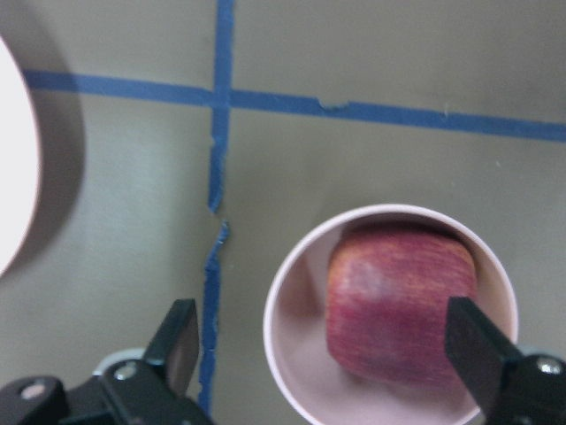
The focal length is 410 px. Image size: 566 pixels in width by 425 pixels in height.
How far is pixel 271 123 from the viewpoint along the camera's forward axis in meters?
0.229

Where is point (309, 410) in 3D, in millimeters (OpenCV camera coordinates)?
(9, 97, 200)

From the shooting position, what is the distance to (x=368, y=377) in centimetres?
19.1

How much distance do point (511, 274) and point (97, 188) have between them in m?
0.246

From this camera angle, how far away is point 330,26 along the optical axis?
0.221 metres

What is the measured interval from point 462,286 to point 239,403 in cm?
16.0

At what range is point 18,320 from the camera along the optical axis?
24.7cm

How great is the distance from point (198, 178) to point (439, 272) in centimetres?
13.6

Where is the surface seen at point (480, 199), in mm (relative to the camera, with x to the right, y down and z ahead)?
(110, -6, 238)

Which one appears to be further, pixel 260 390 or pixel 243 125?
pixel 260 390

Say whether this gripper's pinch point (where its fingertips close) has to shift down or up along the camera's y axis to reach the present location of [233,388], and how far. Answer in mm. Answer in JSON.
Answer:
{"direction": "down", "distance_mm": 71}

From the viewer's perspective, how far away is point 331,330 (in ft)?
0.613

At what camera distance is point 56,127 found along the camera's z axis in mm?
227

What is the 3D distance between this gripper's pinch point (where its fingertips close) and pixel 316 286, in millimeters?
75

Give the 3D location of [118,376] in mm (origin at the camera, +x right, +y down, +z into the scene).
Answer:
(-40, 38, 96)

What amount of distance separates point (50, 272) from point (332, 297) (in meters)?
0.168

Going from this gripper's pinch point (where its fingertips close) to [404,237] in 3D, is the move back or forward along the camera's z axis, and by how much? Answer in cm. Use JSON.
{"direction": "forward", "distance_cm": 2.9}

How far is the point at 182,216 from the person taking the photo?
23.7 centimetres

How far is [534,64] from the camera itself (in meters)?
0.226

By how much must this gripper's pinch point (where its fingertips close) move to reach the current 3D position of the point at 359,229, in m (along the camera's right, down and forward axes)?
(0.022, -0.029, 0.042)

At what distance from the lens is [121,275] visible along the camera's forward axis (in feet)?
0.795

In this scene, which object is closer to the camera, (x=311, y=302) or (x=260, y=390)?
(x=311, y=302)

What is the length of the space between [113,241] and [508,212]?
229 millimetres

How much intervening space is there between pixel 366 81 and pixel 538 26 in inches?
3.82
